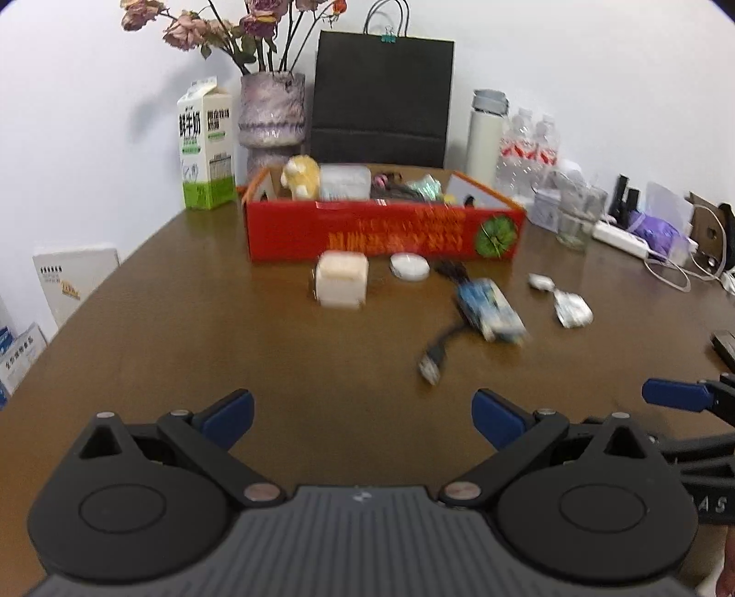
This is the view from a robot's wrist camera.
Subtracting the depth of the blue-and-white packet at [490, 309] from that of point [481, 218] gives 9 cm.
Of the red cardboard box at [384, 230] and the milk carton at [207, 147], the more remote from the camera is the milk carton.
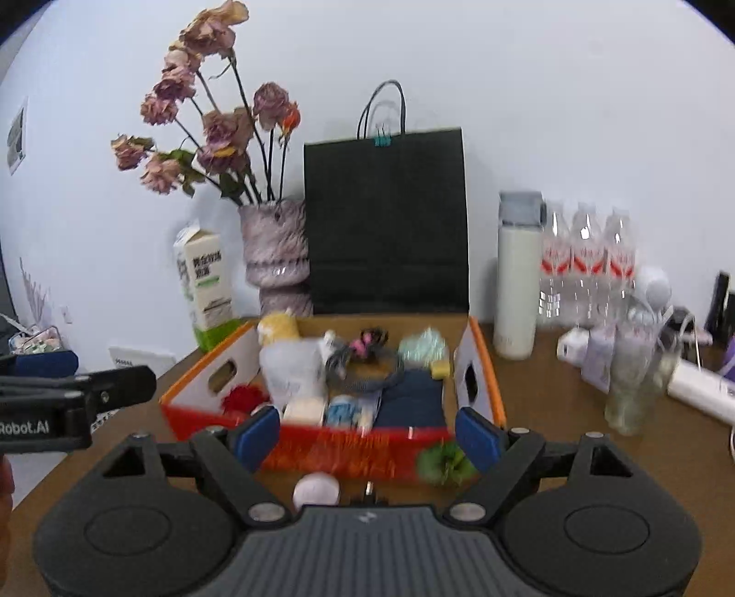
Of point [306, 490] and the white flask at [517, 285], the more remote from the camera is the white flask at [517, 285].
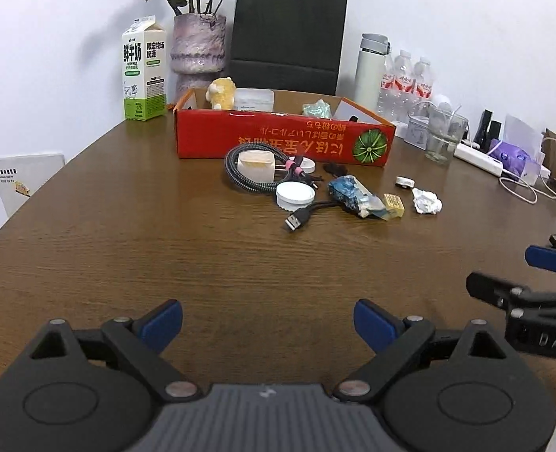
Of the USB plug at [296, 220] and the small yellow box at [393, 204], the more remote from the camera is the small yellow box.
